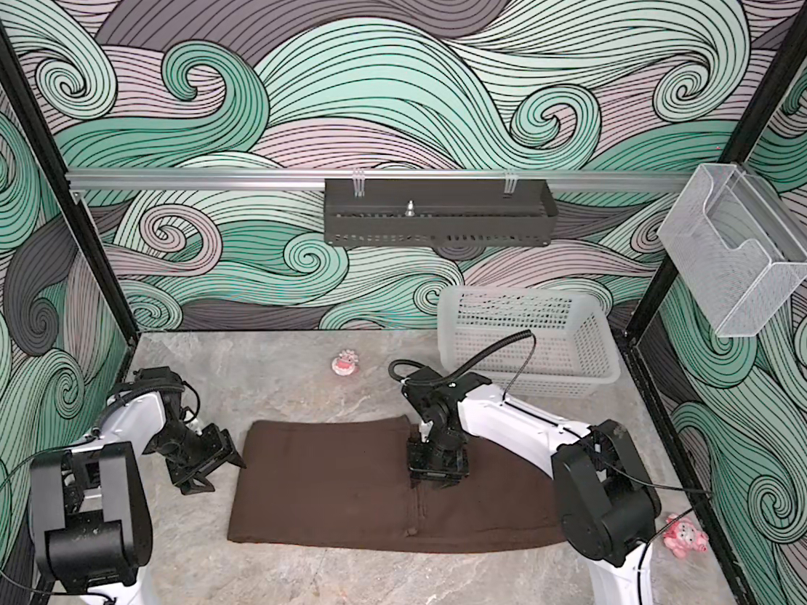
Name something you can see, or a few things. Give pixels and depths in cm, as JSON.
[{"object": "small pink white cupcake toy", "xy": [346, 363], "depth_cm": 114.8}]
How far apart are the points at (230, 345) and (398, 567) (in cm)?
63.9
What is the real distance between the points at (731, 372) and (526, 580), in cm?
54.5
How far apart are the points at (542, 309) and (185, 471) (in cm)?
85.3
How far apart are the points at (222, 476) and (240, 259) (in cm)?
47.2
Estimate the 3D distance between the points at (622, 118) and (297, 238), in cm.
63.8
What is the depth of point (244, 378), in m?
1.17
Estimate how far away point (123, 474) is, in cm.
51.5
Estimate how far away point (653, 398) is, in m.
1.19
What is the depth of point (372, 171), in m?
0.99
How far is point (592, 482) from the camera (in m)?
0.55
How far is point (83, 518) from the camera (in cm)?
51.7
